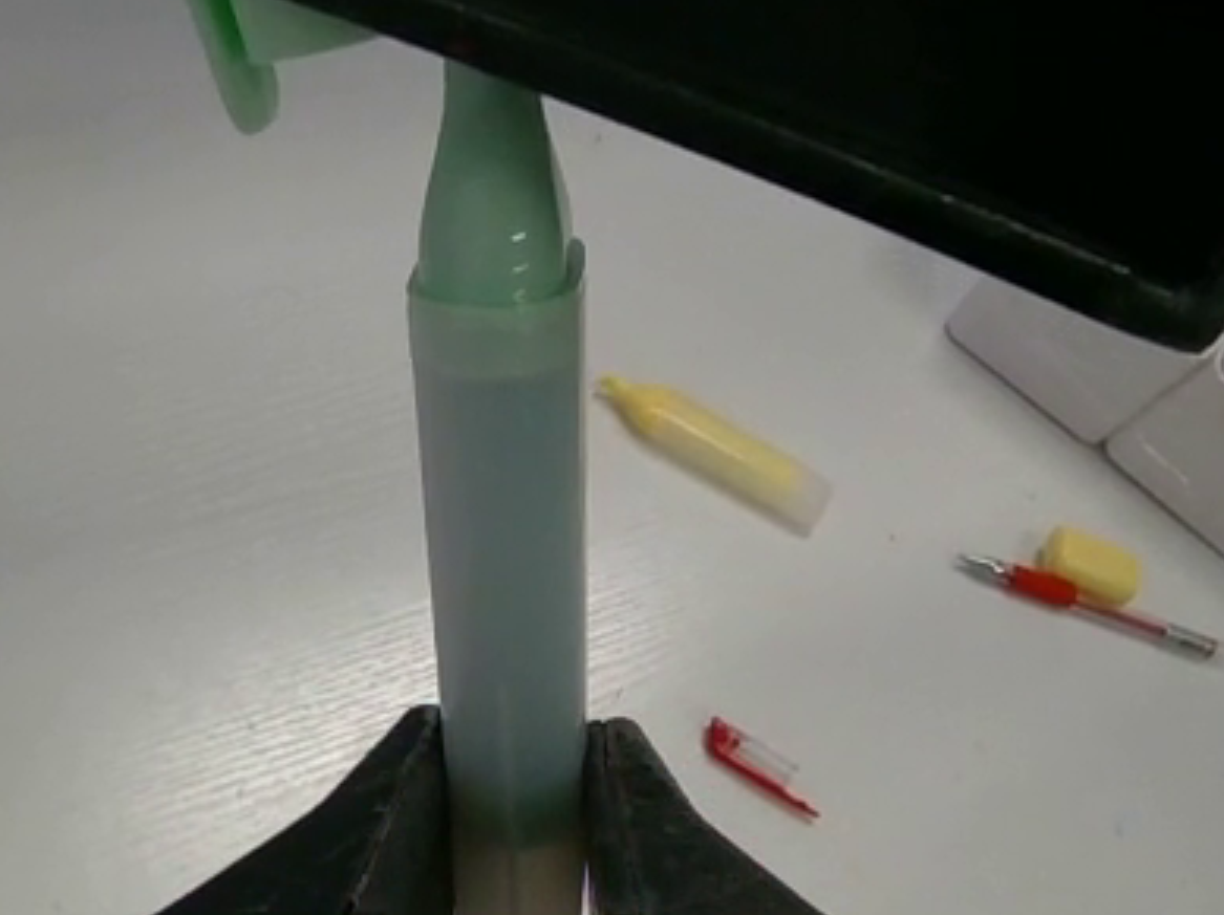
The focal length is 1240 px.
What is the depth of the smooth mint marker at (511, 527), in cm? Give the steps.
True size ≈ 1.4 cm
Endpoints: (427, 528), (585, 527)
Apparent size = √((585 − 427)² + (528 − 527)²) = 158 px
Distance = focal length × true size ÷ apparent size = 1240 × 1.4 ÷ 158 = 11.0 cm
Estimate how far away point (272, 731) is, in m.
0.40
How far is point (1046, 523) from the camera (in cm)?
54.0
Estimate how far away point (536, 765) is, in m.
0.12
